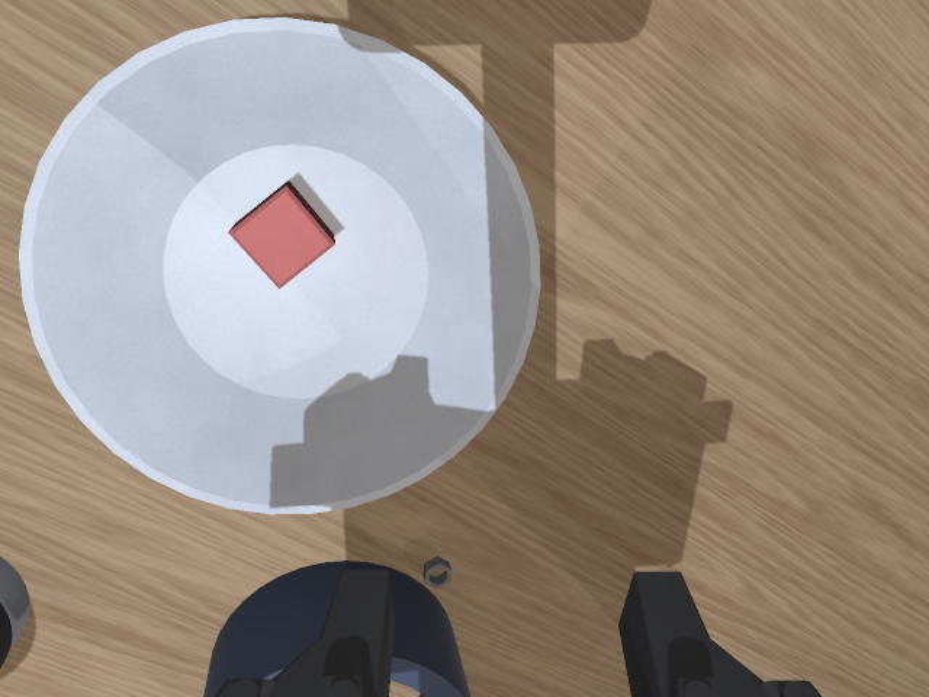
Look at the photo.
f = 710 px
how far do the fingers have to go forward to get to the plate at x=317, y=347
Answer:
Approximately 104 millimetres.
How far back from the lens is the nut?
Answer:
Roughly 267 millimetres from the viewpoint.
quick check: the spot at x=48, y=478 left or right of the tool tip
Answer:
Left, as far as I can tell.
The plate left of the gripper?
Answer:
Yes
